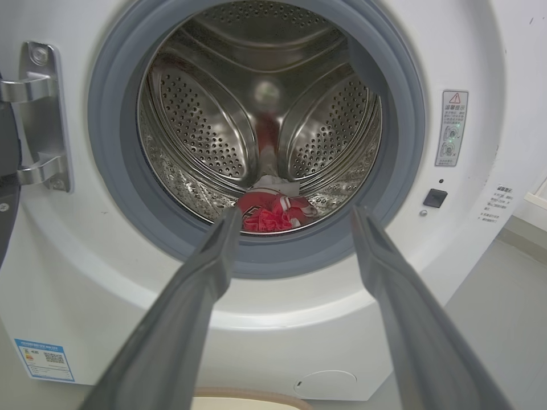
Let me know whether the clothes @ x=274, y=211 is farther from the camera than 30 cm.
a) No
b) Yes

b)

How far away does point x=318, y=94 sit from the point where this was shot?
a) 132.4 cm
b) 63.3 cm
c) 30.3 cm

b)

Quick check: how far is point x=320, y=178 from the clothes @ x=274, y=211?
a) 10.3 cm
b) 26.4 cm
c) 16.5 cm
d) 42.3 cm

b)

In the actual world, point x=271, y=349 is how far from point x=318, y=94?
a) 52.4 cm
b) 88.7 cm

a)

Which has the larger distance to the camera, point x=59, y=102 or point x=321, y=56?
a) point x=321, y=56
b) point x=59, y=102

a)

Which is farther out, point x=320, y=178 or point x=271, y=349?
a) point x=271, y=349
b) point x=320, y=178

b)

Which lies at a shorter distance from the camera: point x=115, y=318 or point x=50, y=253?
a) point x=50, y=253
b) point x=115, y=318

a)

